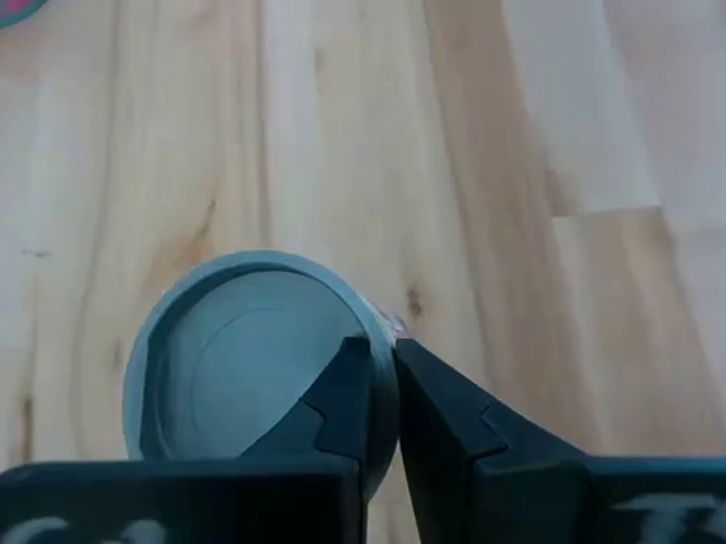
Which of point (71, 71) or point (319, 363) is the shorter distance from the camera?
Answer: point (319, 363)
which one is more distant point (330, 419) or point (147, 451)
Answer: point (147, 451)
closest to cam between point (260, 384) and point (44, 47)?
Answer: point (260, 384)
What's the depth to the grey-topped can located at (244, 370), in centimetres?
Answer: 11.1 centimetres
distance camera point (280, 68)
Measure in centimetres.
Answer: 22.0 centimetres
